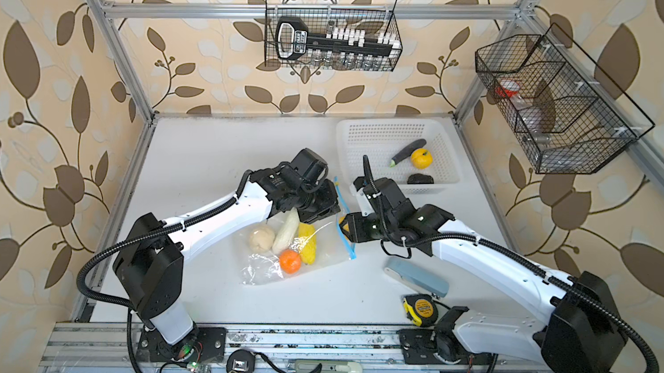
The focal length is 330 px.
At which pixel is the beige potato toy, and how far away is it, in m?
(262, 239), 0.871 m
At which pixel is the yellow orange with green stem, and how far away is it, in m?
(422, 158), 1.025 m
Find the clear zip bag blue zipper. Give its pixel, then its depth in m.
(284, 247), 0.878 m
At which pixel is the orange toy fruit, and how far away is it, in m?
(290, 260), 0.836 m
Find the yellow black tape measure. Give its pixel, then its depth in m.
(420, 308), 0.782 m
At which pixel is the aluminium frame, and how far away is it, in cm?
(522, 12), 91.1 cm
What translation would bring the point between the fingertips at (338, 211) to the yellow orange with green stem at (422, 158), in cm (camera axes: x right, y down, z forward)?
30.0, -12.3, 22.9
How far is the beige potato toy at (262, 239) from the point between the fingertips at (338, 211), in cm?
22.4
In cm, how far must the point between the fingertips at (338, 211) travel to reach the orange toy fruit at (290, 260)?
18.0
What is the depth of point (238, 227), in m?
0.541
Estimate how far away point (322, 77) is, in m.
1.135
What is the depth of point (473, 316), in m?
0.627
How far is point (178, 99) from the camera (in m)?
1.211
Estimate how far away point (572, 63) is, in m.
0.756
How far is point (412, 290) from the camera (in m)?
0.838
